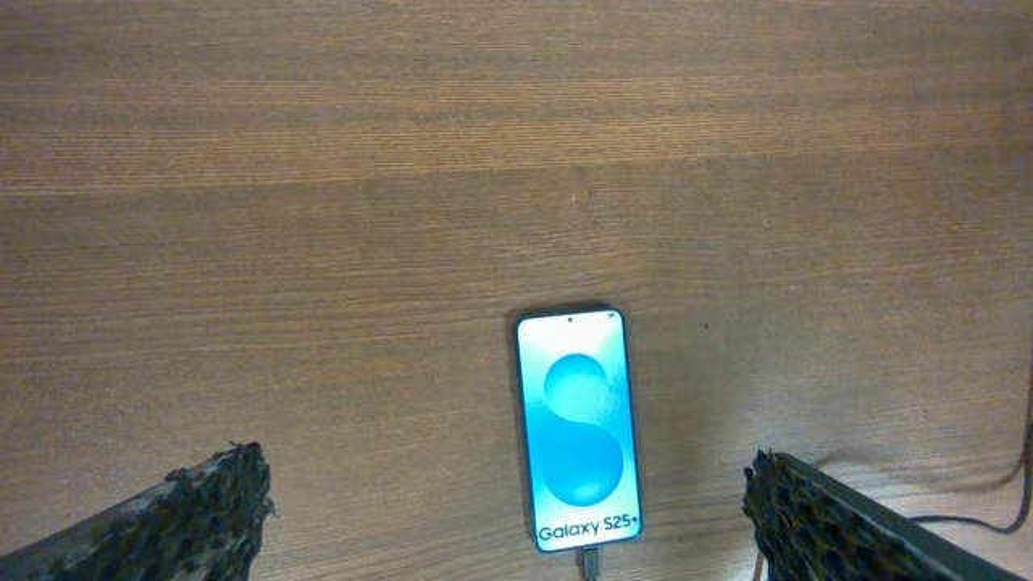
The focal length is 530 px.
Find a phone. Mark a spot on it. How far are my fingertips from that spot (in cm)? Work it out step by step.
Where the fingertips would meet: pixel (512, 477), depth ≈ 9.5 cm
Phone: pixel (572, 344), depth ≈ 35.2 cm
Ahead = object depth - fingertip depth = 35.2 - 9.5 = 25.7 cm
Right of the fingertips ≈ 3.7 cm
Down from the fingertips ≈ 0.2 cm
Total distance = sqrt(ahead^2 + right^2 + down^2) = sqrt(25.7^2 + 3.7^2 + 0.2^2) = 26.0 cm
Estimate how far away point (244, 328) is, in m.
0.33
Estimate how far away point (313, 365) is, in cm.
33.4
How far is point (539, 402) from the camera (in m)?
0.35
